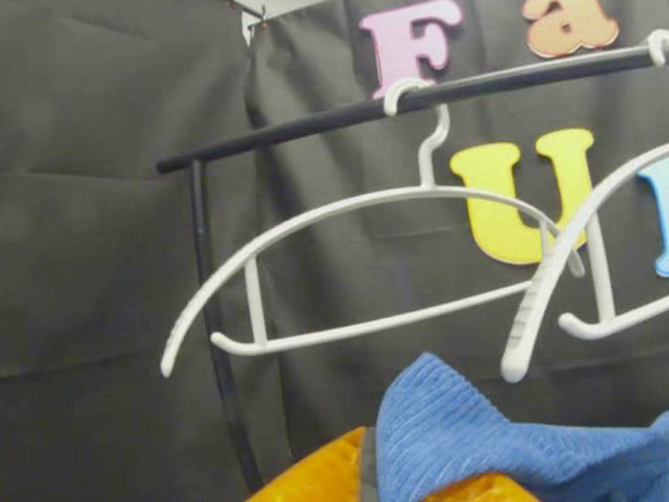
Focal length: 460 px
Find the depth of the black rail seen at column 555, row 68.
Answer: 27.1 centimeters
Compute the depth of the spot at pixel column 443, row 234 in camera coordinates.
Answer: 91.3 centimeters
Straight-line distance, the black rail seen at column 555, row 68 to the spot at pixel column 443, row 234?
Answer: 65.5 centimeters
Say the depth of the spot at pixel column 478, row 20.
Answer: 96.4 centimeters
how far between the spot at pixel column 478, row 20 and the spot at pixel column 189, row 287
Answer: 102.1 centimeters
